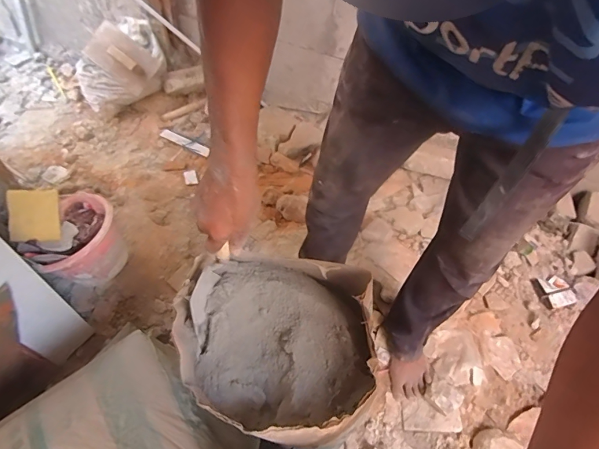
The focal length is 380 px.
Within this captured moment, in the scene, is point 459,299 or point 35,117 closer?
point 459,299

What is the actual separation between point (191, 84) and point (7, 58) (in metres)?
0.897

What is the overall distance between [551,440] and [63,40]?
2.018 meters

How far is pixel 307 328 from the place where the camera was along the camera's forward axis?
0.551 m

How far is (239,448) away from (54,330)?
1.649 ft

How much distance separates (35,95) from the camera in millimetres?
1588

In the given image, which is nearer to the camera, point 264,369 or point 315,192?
point 264,369

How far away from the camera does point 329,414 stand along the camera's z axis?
487 mm

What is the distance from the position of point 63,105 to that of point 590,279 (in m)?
2.015

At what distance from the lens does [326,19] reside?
1.253 meters

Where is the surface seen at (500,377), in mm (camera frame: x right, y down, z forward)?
(527, 400, 994)

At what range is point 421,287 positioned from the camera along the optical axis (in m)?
0.837

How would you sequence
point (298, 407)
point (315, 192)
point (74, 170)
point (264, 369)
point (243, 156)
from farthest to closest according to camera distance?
point (74, 170), point (315, 192), point (264, 369), point (298, 407), point (243, 156)

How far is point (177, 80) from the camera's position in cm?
147.6

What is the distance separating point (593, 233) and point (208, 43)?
4.485 ft

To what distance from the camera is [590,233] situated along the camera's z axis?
4.069ft

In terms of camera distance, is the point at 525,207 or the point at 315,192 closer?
the point at 525,207

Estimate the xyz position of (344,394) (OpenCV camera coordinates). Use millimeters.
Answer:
(59, 226, 506)

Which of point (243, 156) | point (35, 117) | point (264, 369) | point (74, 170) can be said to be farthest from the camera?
point (35, 117)

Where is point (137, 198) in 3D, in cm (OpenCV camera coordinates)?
(-54.0, -8.6, 126.6)

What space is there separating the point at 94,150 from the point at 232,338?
1.191 metres

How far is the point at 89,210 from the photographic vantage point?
3.241ft

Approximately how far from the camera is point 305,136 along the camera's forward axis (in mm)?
1478
